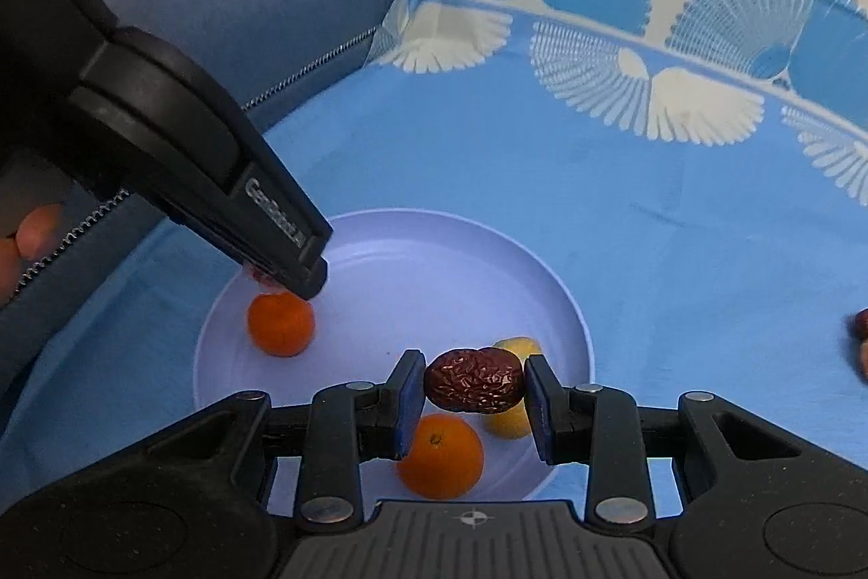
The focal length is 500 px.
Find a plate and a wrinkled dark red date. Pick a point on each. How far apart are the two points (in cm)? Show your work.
Plate: at (425, 280), depth: about 29.1 cm
Wrinkled dark red date: at (463, 380), depth: about 13.6 cm
Offset in the image plane: about 3.1 cm
Depth offset = 29.1 - 13.6 = 15.5 cm
Total distance = sqrt(offset in the image plane^2 + depth offset^2) = sqrt(3.1^2 + 15.5^2) = 15.8 cm
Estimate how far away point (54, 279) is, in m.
0.227
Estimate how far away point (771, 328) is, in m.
0.281
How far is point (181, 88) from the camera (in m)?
0.078
